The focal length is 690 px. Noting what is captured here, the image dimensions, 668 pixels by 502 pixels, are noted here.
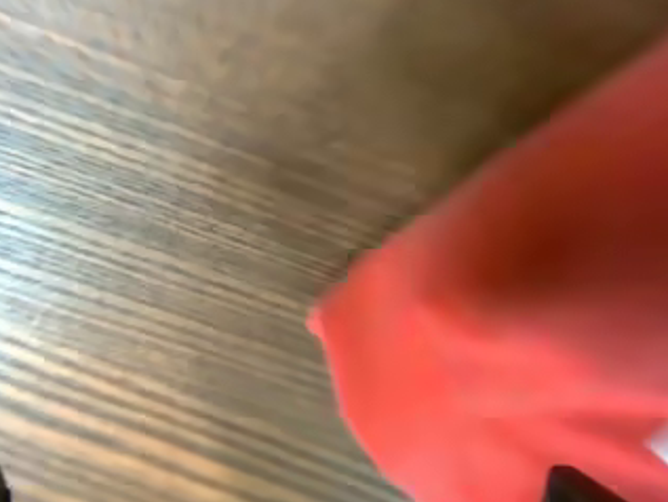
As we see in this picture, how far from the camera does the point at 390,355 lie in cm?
15.3

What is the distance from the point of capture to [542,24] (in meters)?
0.127

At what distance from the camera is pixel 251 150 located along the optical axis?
0.133m

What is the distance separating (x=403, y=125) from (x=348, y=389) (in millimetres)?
61

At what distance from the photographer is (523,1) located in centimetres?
12.5

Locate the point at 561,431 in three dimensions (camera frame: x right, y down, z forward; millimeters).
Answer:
(52, 41, 160)

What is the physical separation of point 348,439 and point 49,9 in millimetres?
112

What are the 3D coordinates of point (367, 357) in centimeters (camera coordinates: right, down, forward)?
(0.7, 2.4, 15.3)

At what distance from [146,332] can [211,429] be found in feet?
0.096

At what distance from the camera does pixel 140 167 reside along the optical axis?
0.133 metres

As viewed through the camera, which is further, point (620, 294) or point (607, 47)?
point (620, 294)

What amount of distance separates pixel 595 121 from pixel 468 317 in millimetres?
46

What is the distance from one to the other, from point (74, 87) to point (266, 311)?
59 millimetres

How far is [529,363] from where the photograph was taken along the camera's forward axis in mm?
153

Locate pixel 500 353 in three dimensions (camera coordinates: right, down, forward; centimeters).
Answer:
(3.6, 2.2, 15.2)

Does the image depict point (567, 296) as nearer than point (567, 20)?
No

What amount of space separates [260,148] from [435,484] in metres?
0.092

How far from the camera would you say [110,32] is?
0.403ft

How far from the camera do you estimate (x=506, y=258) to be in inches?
5.68

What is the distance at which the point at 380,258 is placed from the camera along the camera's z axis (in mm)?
143

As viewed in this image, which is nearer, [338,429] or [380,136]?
[380,136]
